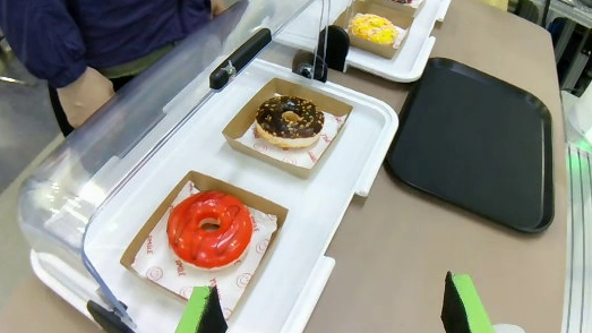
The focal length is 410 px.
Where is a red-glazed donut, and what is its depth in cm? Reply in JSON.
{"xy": [208, 249], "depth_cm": 40.4}
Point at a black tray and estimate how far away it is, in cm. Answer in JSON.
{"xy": [473, 142], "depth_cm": 60.2}
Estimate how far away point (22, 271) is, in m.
1.276
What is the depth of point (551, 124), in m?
0.639
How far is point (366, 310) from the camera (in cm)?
41.0
